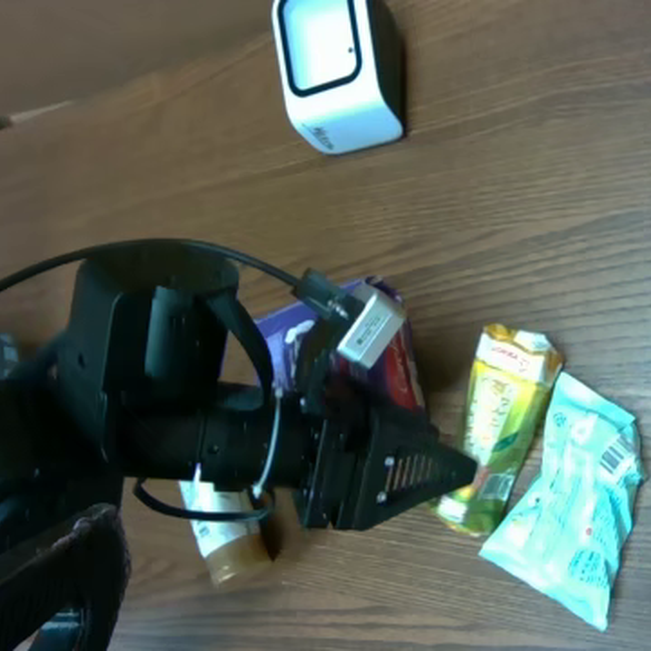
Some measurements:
### how far is the green packet at <518, 358> in front of gripper along the direction its pointing
[cm] Use a full sentence.
To be level with the green packet at <518, 358>, the gripper must still advance 27 cm.

### Lateral shift needed to align the end effector with the green packet at <518, 358> in cm? Use a full sentence.
Taken left-right from the claw, the green packet at <518, 358> is located 7 cm to the right.

